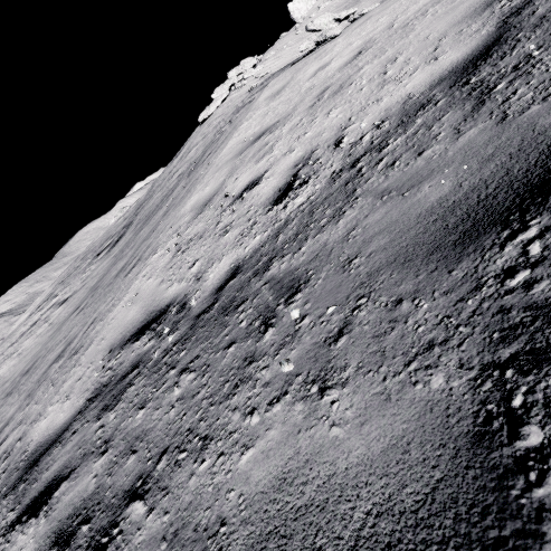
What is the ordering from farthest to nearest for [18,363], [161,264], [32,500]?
[18,363] → [161,264] → [32,500]

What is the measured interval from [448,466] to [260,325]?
144 cm

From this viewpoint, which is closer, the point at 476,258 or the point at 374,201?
the point at 476,258

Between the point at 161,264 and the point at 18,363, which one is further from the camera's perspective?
the point at 18,363

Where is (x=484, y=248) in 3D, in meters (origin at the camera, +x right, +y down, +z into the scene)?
(0.77, -0.10, 1.38)

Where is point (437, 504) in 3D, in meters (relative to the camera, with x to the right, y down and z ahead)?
(0.37, 0.52, 0.85)

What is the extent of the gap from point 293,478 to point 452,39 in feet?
15.6

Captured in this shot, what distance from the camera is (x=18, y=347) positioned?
671 inches

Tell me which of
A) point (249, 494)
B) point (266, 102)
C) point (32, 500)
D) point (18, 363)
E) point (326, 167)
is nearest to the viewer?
point (249, 494)

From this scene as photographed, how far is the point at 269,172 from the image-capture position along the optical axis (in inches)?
195

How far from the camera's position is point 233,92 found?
77.9 feet

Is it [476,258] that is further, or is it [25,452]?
[25,452]

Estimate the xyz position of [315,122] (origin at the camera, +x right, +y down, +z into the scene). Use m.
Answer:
(0.57, -2.20, 5.12)

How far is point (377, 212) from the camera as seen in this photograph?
2289 millimetres

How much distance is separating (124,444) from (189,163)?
16359 mm

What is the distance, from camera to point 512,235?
133 cm

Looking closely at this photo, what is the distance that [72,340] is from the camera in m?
7.03

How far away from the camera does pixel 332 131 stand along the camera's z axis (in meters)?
4.50

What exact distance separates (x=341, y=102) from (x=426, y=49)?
3.76 feet

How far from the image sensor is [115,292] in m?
6.58

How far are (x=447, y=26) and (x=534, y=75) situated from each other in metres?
2.89

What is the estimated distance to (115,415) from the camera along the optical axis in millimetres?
2908

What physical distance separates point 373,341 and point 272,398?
520mm
